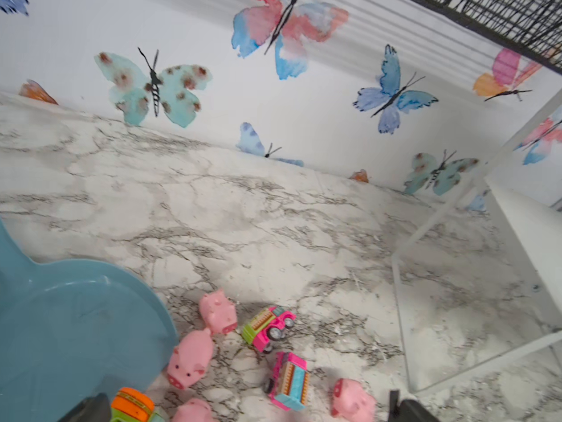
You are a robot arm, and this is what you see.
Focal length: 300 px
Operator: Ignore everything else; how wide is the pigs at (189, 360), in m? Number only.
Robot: 0.032
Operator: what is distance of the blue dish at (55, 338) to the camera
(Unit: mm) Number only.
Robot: 244
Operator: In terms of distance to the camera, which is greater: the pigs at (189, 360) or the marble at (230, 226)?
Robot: marble
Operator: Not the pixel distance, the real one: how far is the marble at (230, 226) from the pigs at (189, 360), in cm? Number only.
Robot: 18.3
